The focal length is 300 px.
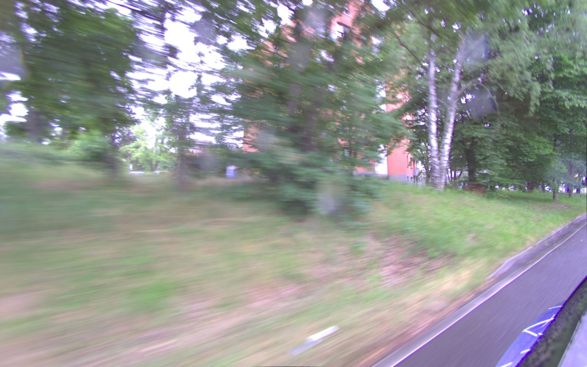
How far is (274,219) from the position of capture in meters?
6.30

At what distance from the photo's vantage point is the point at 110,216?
4641 mm

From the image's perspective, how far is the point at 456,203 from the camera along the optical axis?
11.3 meters

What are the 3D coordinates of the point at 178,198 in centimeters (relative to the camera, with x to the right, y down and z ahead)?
(-209, 34, 570)

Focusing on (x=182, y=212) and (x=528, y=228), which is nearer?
(x=182, y=212)

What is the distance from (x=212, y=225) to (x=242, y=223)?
1.91ft

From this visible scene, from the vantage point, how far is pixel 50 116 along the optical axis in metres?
19.1

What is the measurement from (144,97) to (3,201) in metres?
2.25

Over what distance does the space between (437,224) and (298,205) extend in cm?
326

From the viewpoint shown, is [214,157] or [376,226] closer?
[214,157]

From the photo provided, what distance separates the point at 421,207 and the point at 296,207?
4.56 metres

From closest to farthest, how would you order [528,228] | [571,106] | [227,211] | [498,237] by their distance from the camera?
[227,211] < [498,237] < [528,228] < [571,106]

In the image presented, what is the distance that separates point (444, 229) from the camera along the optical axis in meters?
6.64

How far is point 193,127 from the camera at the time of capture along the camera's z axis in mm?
5370

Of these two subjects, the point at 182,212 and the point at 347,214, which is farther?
the point at 347,214

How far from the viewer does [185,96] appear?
3875mm

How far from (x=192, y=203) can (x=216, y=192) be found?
75cm

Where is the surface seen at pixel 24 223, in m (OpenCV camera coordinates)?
(-3.49, 0.55, 3.99)

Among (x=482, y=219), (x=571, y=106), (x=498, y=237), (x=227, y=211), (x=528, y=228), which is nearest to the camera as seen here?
(x=227, y=211)

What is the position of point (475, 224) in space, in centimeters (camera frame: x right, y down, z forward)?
(453, 105, 738)

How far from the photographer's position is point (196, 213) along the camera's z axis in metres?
5.45

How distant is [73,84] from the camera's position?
4.98 m

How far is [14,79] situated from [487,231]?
10.7 m
